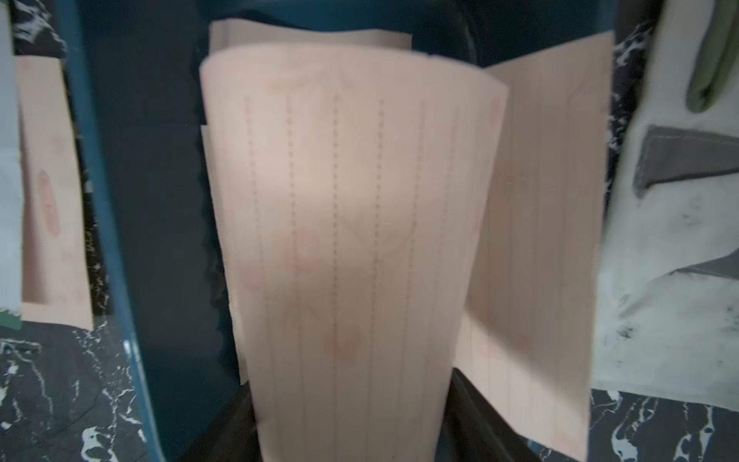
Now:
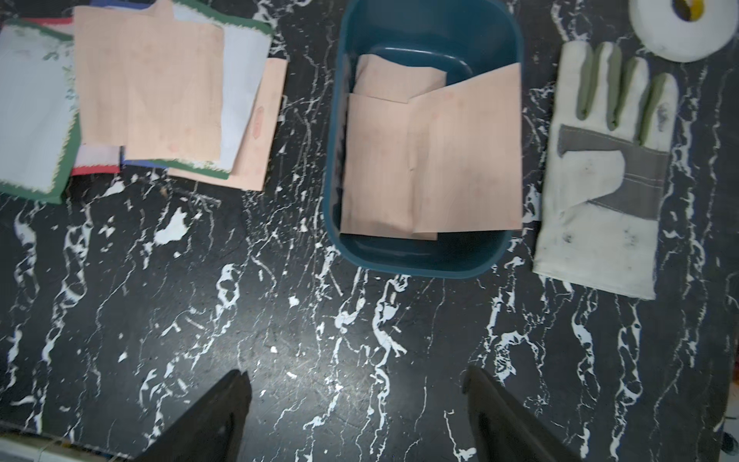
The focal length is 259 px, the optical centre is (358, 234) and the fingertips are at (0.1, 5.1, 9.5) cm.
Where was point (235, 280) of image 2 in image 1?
[107, 446]
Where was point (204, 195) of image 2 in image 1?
[9, 338]
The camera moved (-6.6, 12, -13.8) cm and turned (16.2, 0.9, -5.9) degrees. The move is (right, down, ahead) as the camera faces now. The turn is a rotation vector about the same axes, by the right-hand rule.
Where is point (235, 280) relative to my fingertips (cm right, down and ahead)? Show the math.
Match in image 1: (107, 446)
Lens distortion: small
With the camera's turn undone = (107, 446) rotated by (-16.2, -0.9, 5.9) degrees = (-23, 574)
Shift in y = 574 - 280 = 294 px
Pixels from centre = 574 - 234 = 340 px
Depth = (focal length × move down - pixels from centre × move ahead) / shift = (259 × 12 - 340 × (-13.8)) / 294 = (3108 - (-4692)) / 294 = 7800 / 294 = 26.5 cm
Right of the camera ≈ -12.6 cm
Down from the camera ≈ 4.4 cm
From the fingertips = (right, down, depth) - fingertips = (-12.6, 4.4, 26.5) - (0.1, 5.1, 9.5) = (-12.7, -0.7, 17.0) cm
Would closing now pinch that exact spot? no
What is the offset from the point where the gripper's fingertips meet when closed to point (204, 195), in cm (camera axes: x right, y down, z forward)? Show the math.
Match in image 1: (9, 338)
Lens distortion: small
With the camera's turn undone = (9, 338) rotated by (-16.2, -0.9, 5.9) degrees = (-73, 394)
Shift in x = -73 - 204 = -277 px
Pixels from centre = -73 - 358 = -431 px
Depth = (focal length × move right - pixels from centre × move ahead) / shift = (259 × (-6.6) - (-431) × (-13.8)) / (-277) = (-1709.4 - 5947.8) / (-277) = -7657.2 / (-277) = 27.6 cm
Right of the camera ≈ -16.3 cm
Down from the camera ≈ -3.9 cm
From the fingertips = (right, down, depth) - fingertips = (-16.3, -3.9, 27.6) - (0.1, 5.1, 9.5) = (-16.4, -9.0, 18.1) cm
Would closing now pinch that exact spot? no
